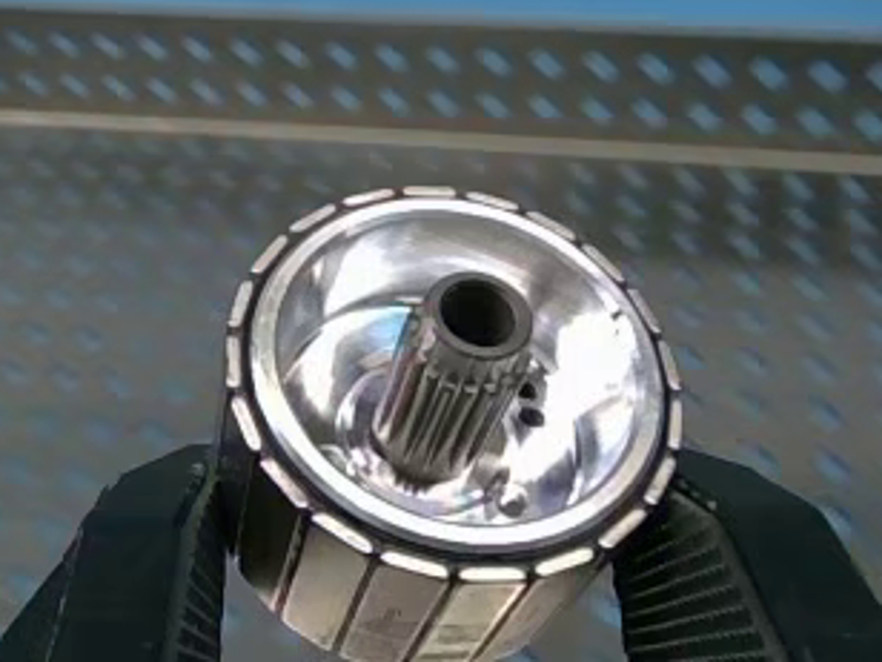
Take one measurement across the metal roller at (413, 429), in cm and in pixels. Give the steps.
Real span ≈ 3.5 cm
Edges: (221, 429), (677, 429)
Apparent span = 677 - 221 = 456 px
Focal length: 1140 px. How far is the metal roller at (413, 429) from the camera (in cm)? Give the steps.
Distance from the camera = focal length * real span / apparent span = 1140 * 3.5 / 456 = 8.8 cm
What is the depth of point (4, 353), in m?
0.315
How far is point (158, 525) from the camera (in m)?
0.081
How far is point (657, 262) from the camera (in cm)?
31.5
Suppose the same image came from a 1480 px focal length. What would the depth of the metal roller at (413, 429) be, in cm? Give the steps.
Distance from the camera = focal length * real span / apparent span = 1480 * 3.5 / 456 = 11.4 cm
